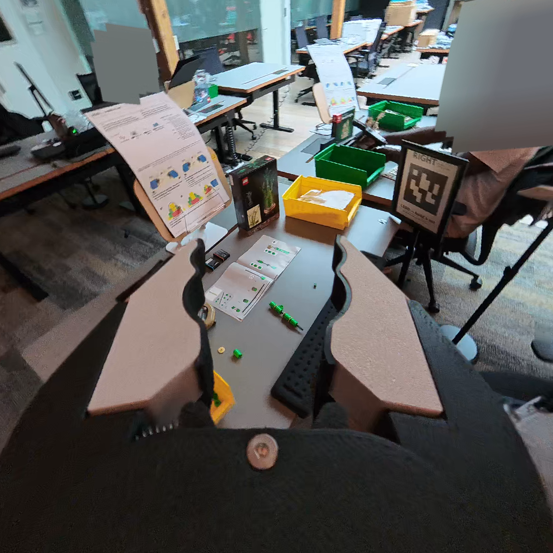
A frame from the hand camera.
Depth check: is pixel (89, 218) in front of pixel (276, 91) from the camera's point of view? yes
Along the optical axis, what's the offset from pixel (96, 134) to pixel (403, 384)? roughly -5.1 feet
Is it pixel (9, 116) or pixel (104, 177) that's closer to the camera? pixel (9, 116)
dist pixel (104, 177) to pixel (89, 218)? roughly 2.8 feet
